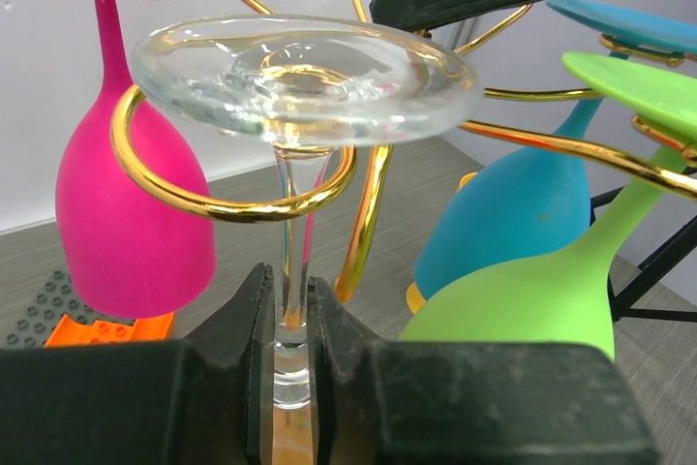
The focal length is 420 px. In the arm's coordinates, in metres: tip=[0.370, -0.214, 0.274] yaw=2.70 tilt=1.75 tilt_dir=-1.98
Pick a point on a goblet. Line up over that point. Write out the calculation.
Goblet: at (308, 82)
Where the gripper would land: below the picture
Offset right in the picture ≈ -0.007 m
Offset up in the picture ≈ -0.019 m (as if seen from straight overhead; perspective puts the point's pixel above the landing spot)
Picture right, in the arm's axes = (cos(yaw), sin(yaw)) = (cos(2.70), sin(2.70)) = (-0.904, 0.427)
Picture up, in the arm's axes = (-sin(yaw), cos(yaw)) = (-0.427, -0.904)
Move = offset right × picture right + offset up × picture up = -0.007 × (-0.904, 0.427) + (-0.019) × (-0.427, -0.904) = (0.014, 0.014) m
Target = tip + move = (0.370, -0.214) + (0.014, 0.014) = (0.384, -0.200) m
Length of the move = √(0.014² + 0.014²) = 0.01980 m
Lined up before moving (within 0.02 m)? 0.01980 < 0.02, so yes
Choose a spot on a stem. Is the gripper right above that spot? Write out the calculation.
Stem: at (117, 81)
Where the gripper would land: below the picture
Offset right in the picture ≈ -0.082 m
Offset up in the picture ≈ 0.075 m
Picture right, in the arm's axes = (cos(yaw), sin(yaw)) = (cos(2.70), sin(2.70)) = (-0.904, 0.427)
Picture up, in the arm's axes = (-sin(yaw), cos(yaw)) = (-0.427, -0.904)
Move = offset right × picture right + offset up × picture up = -0.082 × (-0.904, 0.427) + 0.075 × (-0.427, -0.904) = (0.042, -0.103) m
Target = tip + move = (0.370, -0.214) + (0.042, -0.103) = (0.412, -0.317) m
Length of the move = √(0.042² + (-0.103)²) = 0.111 m
Lined up (within 0.02 m)? 0.111 ≥ 0.02, so no
